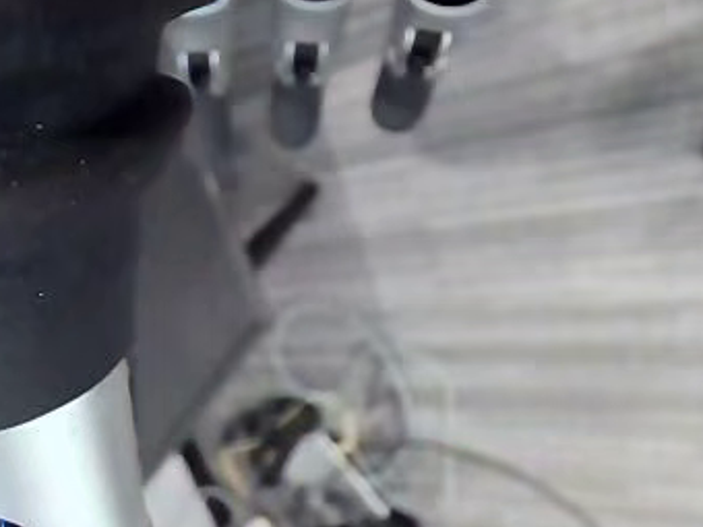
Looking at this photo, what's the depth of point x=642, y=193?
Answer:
65.2 centimetres
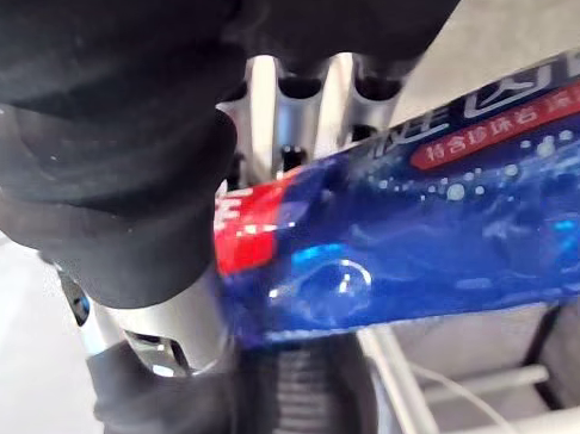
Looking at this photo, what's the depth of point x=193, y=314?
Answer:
8.5 centimetres
